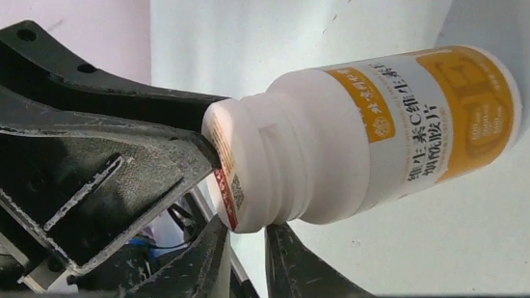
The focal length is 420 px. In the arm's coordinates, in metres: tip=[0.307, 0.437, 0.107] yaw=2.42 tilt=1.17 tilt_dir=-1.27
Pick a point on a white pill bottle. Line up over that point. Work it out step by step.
White pill bottle: at (359, 130)
Spot straight below the gripper: (429, 174)
Error right in the image ≈ 0.034 m (measured in the arm's xy plane; from this camera angle, the point appears left of the landing spot)
Error up in the image ≈ 0.040 m
Image right, in the arm's axes = (cos(yaw), sin(yaw)) = (cos(2.42), sin(2.42)) = (-0.751, 0.661)
Image up, in the arm's axes = (-sin(yaw), cos(yaw)) = (-0.661, -0.751)
Move = error right × image right + error up × image up = 0.034 × (-0.751, 0.661) + 0.040 × (-0.661, -0.751) = (-0.052, -0.008) m
New position = tip + move = (0.307, 0.437) + (-0.052, -0.008) = (0.255, 0.429) m
Distance to move = √((-0.052)² + (-0.008)²) = 0.053 m
Lined up to begin with (within 0.02 m)? 0.053 ≥ 0.02, so no
